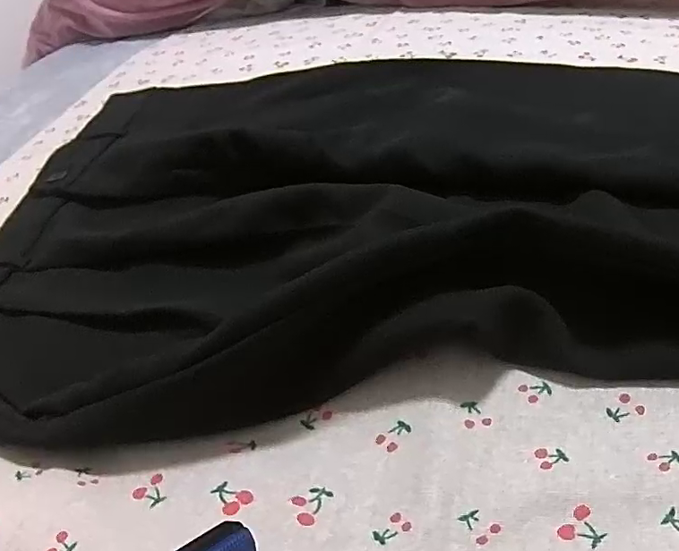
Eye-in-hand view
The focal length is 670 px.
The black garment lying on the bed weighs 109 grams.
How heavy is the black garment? It weighs 109 grams.
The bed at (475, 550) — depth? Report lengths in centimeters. 18.7 cm
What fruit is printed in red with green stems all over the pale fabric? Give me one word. Cherries
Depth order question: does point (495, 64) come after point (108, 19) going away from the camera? no
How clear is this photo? It is a little soft and grainy, and the dark fabric shows little fine detail.
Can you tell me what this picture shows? A black garment is laid out on a bed with a patterned white sheet, with something pink at the back and part of a blue and black object at the bottom edge.
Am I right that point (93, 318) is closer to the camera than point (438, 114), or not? yes
